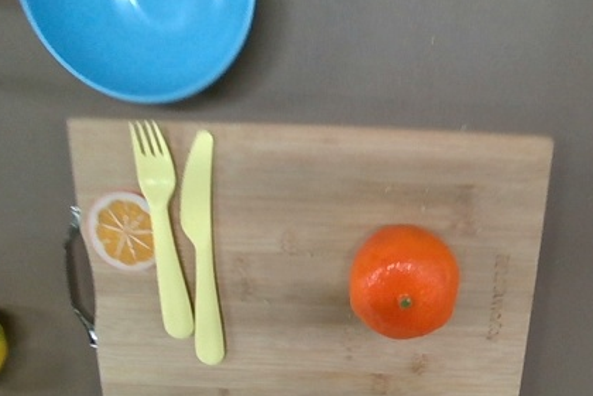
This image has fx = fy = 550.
Vertical direction of the orange near <404, 272> from the cutting board near <301, 193> in the frame: down
If the orange near <404, 272> were picked up and set down at the cutting board near <301, 193>, it would have traveled across the image to the left.
